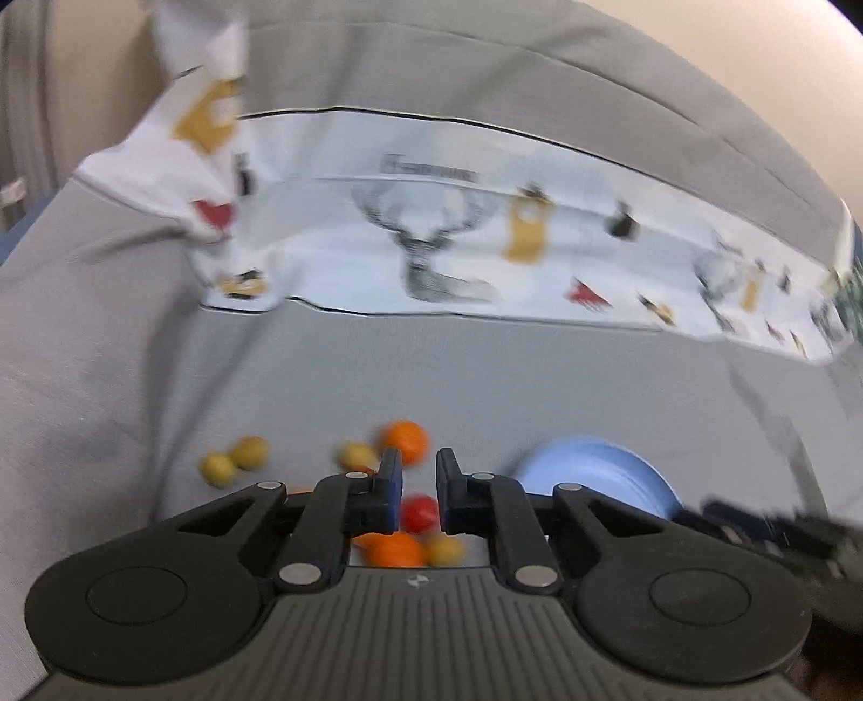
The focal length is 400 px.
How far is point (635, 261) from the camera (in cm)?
62.7
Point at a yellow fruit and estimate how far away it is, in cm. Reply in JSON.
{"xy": [250, 451], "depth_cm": 29.5}
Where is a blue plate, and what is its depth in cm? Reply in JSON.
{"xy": [594, 463], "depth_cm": 37.0}
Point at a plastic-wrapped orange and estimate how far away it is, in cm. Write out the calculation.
Pixel: (409, 437)
Edge pixels: (385, 428), (425, 453)
Size in pixels = √((425 − 385)² + (453 − 428)²) = 47 px
Physical size ≈ 4.3 cm
Depth = focal length × physical size / size in pixels = 400 × 4.3 / 47 = 36.6 cm
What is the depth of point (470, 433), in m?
0.397
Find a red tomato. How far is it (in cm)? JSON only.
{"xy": [418, 522], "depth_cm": 28.2}
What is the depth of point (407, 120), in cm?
45.0
